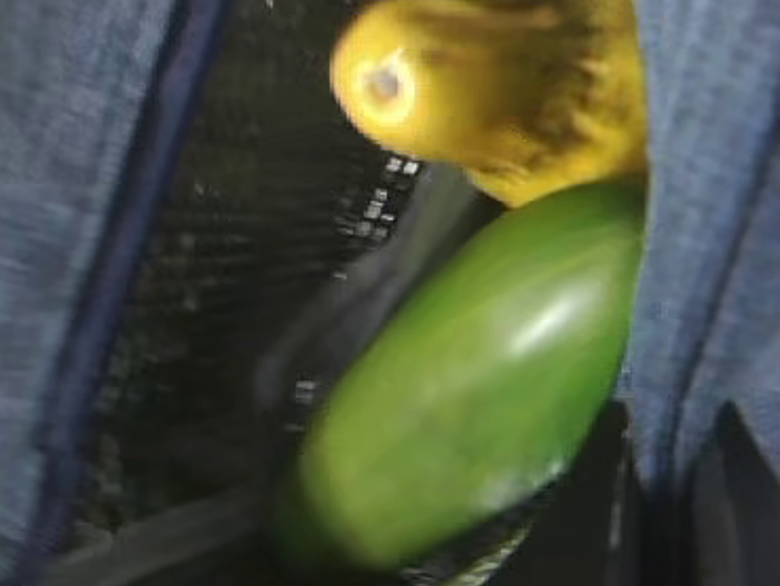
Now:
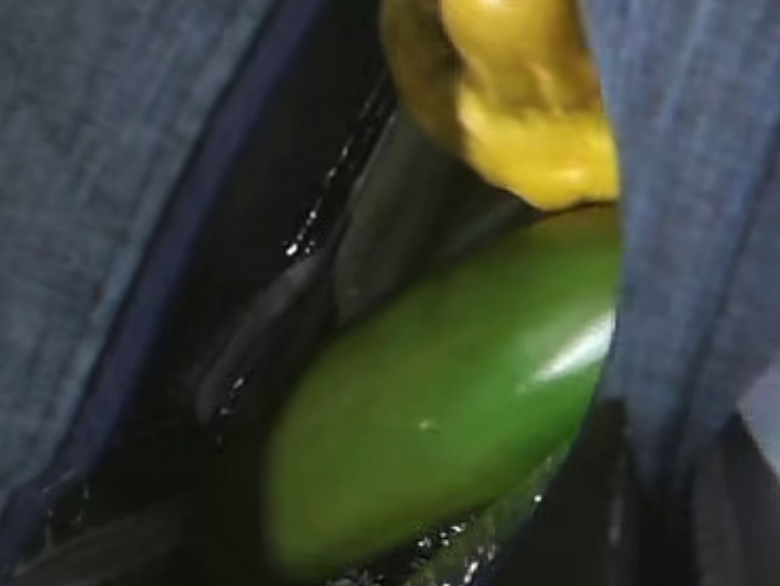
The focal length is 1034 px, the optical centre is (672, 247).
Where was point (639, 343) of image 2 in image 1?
moved
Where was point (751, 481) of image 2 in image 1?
on the gripper
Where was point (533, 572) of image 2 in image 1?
on the gripper
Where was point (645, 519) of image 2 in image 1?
on the gripper
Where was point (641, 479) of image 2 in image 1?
on the gripper
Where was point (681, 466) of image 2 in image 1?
on the gripper
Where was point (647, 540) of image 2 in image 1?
on the gripper
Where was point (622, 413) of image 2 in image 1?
on the gripper
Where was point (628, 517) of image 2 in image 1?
on the gripper
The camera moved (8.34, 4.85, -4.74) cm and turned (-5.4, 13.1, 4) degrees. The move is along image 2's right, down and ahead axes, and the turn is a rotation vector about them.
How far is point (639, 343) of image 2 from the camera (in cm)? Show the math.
In image 1: it moved, so can't triangulate
Estimated depth ≈ 10.8 cm
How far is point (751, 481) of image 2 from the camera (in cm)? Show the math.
In image 1: it moves with the camera, so can't triangulate
Estimated depth ≈ 9.6 cm
